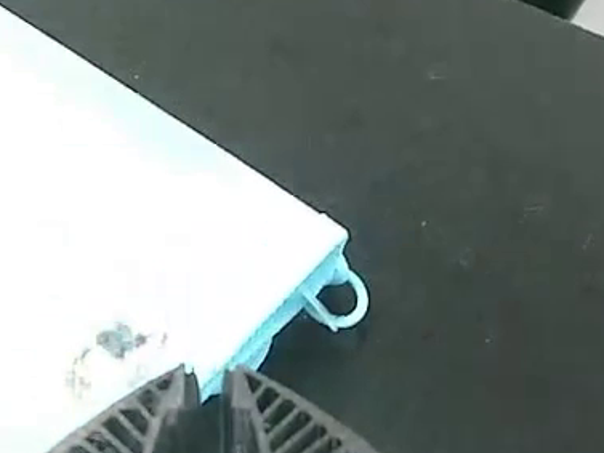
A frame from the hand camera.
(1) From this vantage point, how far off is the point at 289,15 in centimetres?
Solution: 34.5 cm
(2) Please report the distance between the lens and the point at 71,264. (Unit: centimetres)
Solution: 21.0 cm
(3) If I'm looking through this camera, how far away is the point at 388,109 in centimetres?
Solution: 31.4 cm
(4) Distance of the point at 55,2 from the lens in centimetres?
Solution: 31.8 cm
